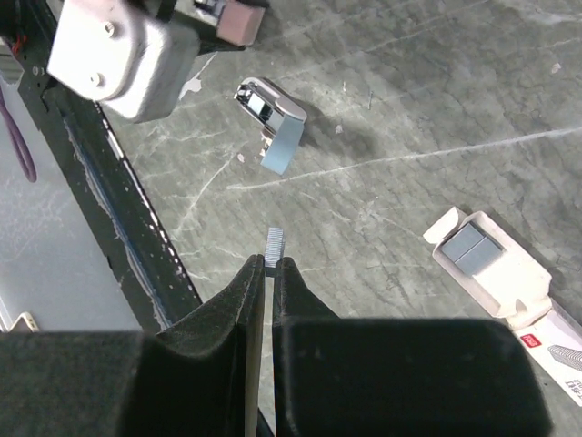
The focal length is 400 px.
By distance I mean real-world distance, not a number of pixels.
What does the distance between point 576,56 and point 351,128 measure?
13.2cm

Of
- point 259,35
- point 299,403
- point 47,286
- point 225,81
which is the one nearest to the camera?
point 299,403

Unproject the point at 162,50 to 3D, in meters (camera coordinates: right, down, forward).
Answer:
(-0.047, -0.061, 0.142)

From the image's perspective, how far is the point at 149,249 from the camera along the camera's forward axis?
43.6 centimetres

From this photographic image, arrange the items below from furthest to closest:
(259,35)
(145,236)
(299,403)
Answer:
(145,236)
(259,35)
(299,403)

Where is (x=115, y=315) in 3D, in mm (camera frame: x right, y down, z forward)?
(-225, 124, 501)

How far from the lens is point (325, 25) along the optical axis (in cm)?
27.3

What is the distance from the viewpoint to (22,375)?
0.031 meters

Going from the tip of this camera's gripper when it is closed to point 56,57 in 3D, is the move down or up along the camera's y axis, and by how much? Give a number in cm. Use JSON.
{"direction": "up", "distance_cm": 8.1}

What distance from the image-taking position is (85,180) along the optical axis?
46.5 centimetres

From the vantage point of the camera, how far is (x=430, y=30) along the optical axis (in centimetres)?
23.9

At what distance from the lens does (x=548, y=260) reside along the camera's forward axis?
23.2cm

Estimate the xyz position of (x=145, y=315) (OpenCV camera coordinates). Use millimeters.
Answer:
(-172, 114, 461)

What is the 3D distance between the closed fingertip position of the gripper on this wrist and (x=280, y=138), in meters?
0.110

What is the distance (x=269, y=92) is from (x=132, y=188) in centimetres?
21.4

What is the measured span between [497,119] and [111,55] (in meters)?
0.206

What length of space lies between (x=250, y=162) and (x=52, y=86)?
30.4 cm

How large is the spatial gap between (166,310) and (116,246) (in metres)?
0.098

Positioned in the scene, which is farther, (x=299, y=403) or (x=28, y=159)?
(x=28, y=159)

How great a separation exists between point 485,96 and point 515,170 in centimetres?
4.7

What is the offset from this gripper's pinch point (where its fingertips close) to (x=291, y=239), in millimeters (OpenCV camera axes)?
(7, 0, 180)

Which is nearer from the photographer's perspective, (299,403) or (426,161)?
(299,403)

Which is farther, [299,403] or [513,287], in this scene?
[513,287]

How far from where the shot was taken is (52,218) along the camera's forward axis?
536 millimetres

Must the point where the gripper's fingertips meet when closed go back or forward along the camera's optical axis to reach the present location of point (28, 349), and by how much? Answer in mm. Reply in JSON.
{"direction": "back", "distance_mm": 117}

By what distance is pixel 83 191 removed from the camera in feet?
1.557

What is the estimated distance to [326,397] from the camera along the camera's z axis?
30 millimetres
